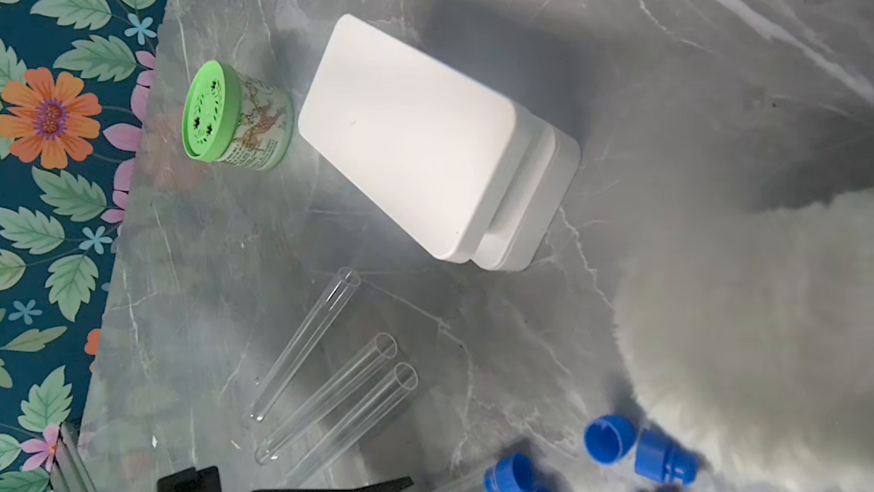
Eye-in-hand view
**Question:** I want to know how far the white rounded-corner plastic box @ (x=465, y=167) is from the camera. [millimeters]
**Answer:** The white rounded-corner plastic box @ (x=465, y=167) sits 202 millimeters from the camera.

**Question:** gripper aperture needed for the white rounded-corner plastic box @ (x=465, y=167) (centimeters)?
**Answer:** Width-wise, the white rounded-corner plastic box @ (x=465, y=167) comes in at 6.4 centimeters.

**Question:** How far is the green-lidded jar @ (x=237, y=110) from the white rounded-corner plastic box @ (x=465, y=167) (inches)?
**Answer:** Between the green-lidded jar @ (x=237, y=110) and the white rounded-corner plastic box @ (x=465, y=167), the distance is 9.1 inches.

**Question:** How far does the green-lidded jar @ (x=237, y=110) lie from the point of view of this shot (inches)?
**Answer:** Seen from the camera, the green-lidded jar @ (x=237, y=110) lies at a depth of 13.9 inches.

